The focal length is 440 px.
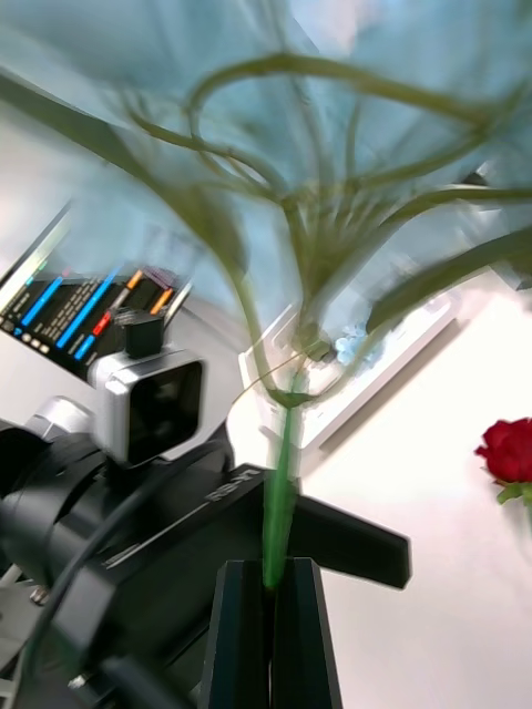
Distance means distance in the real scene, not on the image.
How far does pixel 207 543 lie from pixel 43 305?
1.857 metres

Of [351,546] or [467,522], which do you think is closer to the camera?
[351,546]

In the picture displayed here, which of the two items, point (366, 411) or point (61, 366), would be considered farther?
point (61, 366)

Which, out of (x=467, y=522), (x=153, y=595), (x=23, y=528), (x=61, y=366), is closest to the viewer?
(x=153, y=595)

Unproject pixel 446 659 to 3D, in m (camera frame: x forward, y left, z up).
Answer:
(0.413, -0.178, -0.292)

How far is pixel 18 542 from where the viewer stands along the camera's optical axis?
0.219m

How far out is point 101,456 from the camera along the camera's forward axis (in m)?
0.229

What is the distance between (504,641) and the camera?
0.386m

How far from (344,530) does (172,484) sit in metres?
0.079

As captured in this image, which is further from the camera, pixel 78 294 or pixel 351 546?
pixel 78 294

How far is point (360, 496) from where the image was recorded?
61.1 centimetres

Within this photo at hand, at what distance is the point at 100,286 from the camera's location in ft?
6.195

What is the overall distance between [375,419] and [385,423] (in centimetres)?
2.2

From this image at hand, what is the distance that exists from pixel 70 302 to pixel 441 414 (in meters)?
1.656

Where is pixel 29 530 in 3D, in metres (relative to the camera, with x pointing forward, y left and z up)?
(0.211, 0.113, -0.085)

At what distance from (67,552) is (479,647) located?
40.1 cm

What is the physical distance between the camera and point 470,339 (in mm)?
617

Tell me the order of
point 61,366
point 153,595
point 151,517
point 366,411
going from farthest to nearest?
1. point 61,366
2. point 366,411
3. point 151,517
4. point 153,595

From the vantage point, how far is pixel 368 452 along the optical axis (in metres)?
0.647

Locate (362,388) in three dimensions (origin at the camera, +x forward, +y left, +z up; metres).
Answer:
(0.680, -0.160, -0.050)

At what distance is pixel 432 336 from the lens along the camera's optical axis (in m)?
0.649

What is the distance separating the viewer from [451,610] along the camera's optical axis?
0.435 metres

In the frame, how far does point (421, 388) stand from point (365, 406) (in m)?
0.105
